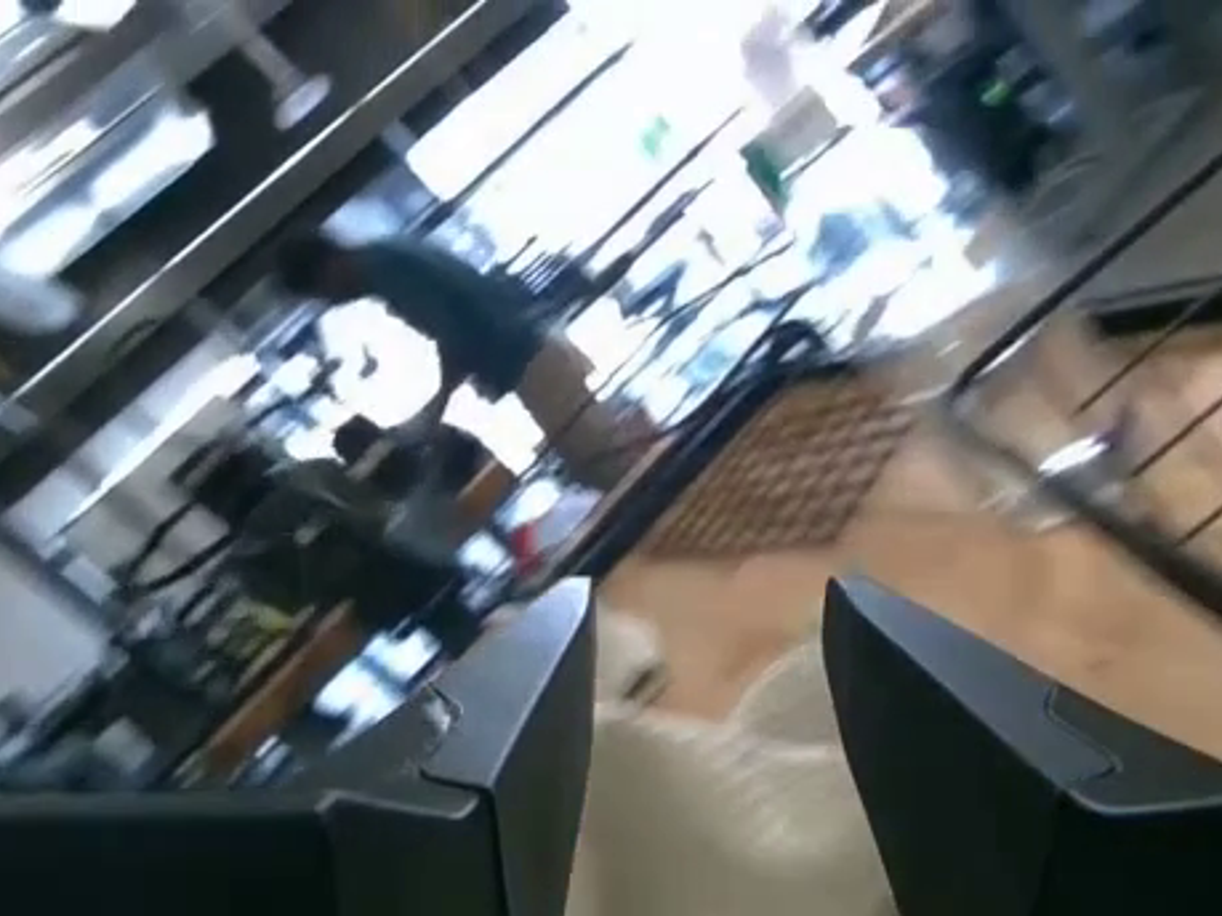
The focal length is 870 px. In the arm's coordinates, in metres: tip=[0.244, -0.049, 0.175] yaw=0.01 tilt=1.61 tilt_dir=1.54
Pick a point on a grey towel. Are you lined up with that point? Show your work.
Grey towel: at (720, 773)
Where the gripper would land if lowered vertically: below the picture
Gap right in the picture ≈ -0.082 m
Gap up in the picture ≈ 0.155 m
Picture right, in the arm's axes = (cos(yaw), sin(yaw)) = (cos(0.01), sin(0.01)) = (1.000, 0.010)
Picture up, in the arm's axes = (-sin(yaw), cos(yaw)) = (-0.010, 1.000)
Move = gap right · picture right + gap up · picture up = -0.082 · (1.000, 0.010) + 0.155 · (-0.010, 1.000) = (-0.084, 0.154) m
New position = tip + move = (0.244, -0.049) + (-0.084, 0.154) = (0.160, 0.105) m
Length of the move = √((-0.084)² + 0.154²) = 0.175 m
Lined up (within 0.02 m)? 0.175 ≥ 0.02, so no
